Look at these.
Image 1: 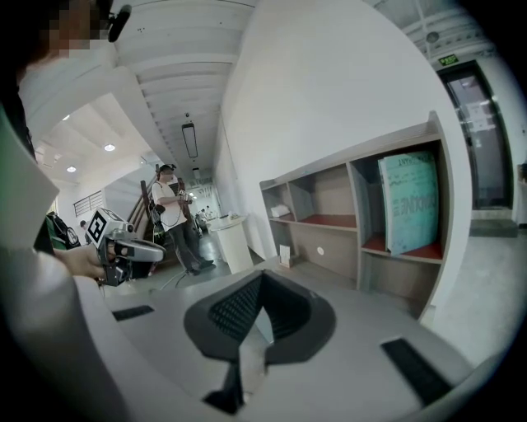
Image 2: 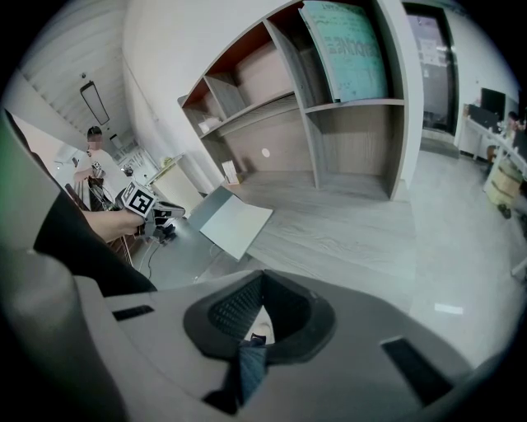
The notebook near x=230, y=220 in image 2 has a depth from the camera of 50.5 cm.
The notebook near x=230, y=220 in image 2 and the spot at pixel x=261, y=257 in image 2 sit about 22.9 cm from each other.
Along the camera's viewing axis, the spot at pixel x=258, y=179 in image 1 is 114.5 cm out.
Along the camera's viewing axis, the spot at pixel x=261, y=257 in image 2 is 34.2 cm out.
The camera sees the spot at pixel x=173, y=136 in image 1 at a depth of 190.4 cm.
